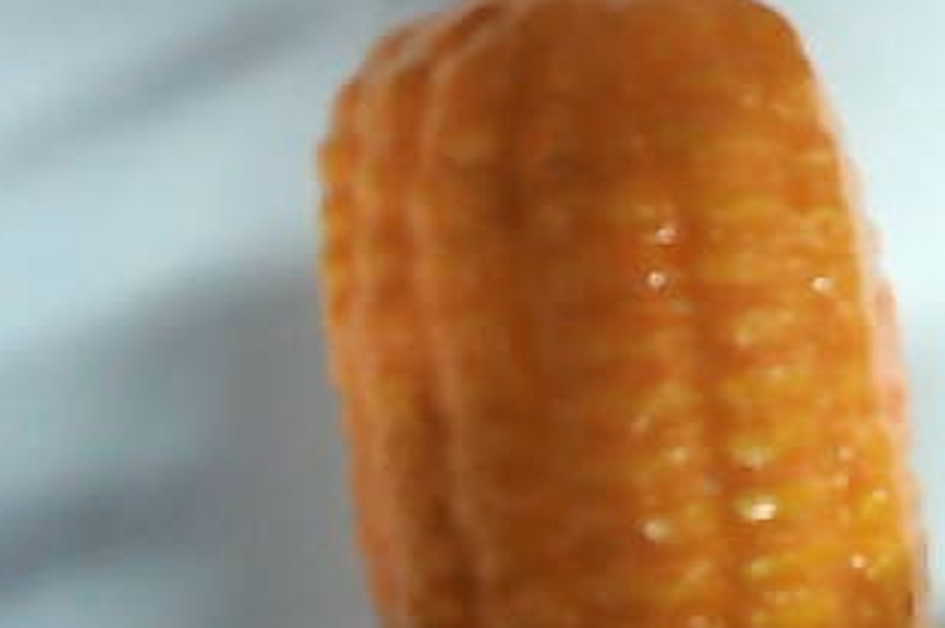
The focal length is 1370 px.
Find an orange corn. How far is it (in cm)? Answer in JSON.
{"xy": [611, 315], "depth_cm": 10.3}
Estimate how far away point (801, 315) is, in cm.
10.8
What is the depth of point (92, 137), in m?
0.16
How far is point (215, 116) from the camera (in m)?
0.16
